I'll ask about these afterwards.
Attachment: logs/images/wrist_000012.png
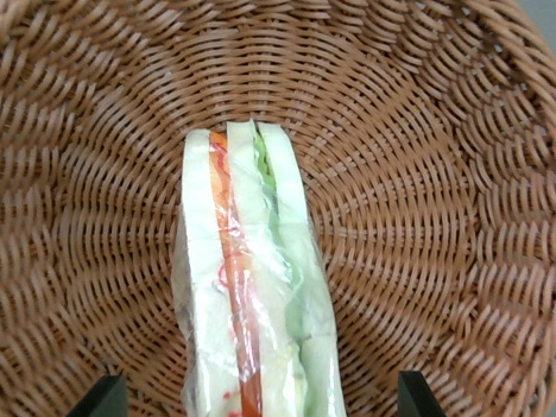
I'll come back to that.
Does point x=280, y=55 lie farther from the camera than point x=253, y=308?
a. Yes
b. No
a

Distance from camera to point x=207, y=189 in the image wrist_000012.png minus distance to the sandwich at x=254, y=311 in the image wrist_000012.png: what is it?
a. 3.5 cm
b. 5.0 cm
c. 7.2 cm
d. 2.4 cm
a

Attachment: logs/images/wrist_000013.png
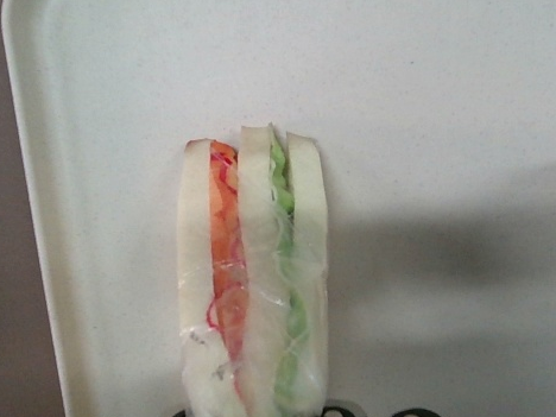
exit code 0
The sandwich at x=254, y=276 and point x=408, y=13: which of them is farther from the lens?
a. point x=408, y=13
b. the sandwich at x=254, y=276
a

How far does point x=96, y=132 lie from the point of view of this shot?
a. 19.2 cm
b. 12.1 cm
a

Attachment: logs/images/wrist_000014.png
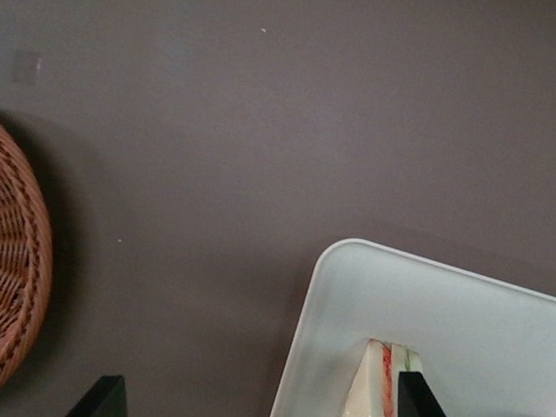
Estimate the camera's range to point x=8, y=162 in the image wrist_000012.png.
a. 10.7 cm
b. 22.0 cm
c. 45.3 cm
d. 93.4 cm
b

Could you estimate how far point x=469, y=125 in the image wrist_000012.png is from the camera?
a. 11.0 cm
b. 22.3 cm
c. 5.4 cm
b

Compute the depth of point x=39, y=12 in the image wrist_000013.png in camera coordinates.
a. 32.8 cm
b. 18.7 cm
b

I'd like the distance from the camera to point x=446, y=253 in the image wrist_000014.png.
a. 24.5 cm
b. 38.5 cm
b

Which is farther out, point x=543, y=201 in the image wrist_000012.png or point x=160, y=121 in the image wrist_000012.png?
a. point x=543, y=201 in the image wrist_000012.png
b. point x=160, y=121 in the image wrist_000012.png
b

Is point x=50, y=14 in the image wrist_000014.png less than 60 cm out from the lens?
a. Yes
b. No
a

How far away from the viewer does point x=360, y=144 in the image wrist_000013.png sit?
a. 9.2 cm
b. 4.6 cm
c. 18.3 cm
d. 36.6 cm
c

